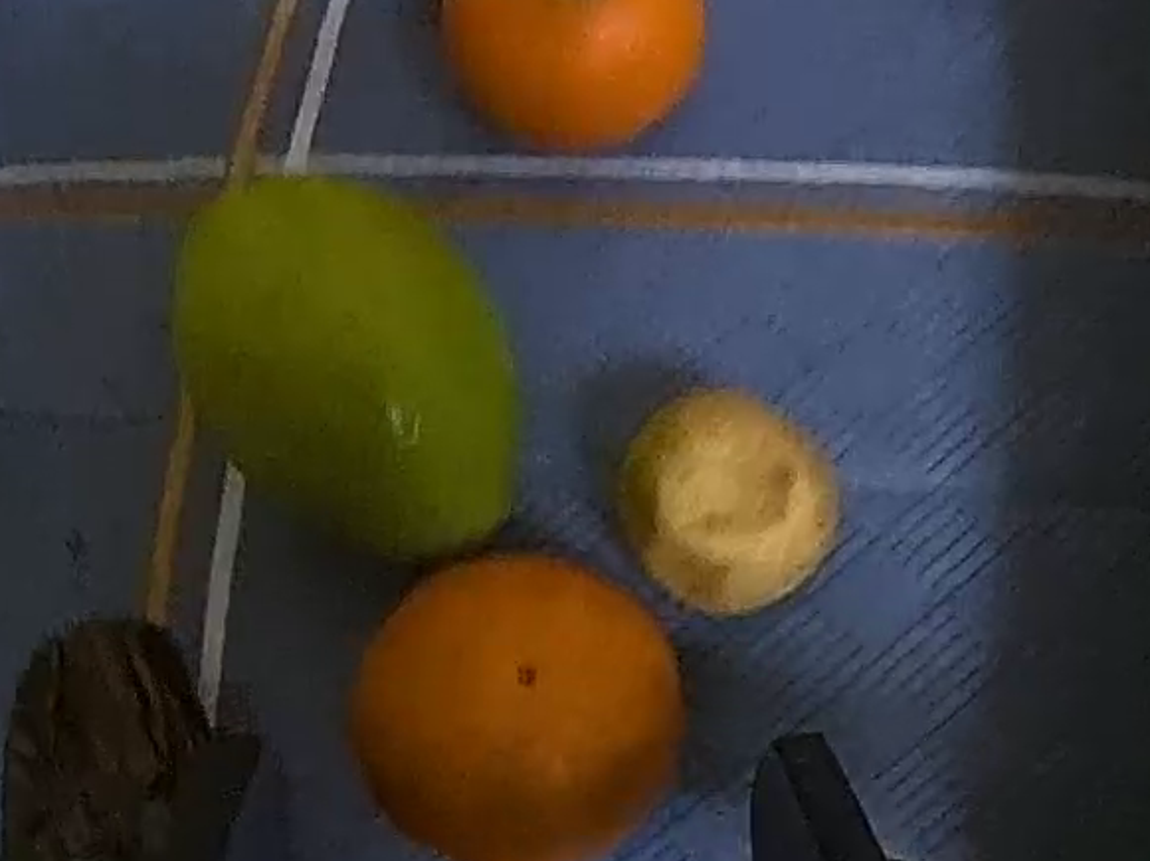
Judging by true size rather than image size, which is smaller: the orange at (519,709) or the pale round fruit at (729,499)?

The pale round fruit

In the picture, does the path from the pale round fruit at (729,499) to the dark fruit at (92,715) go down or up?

Down

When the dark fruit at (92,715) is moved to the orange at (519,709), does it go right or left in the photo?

Right

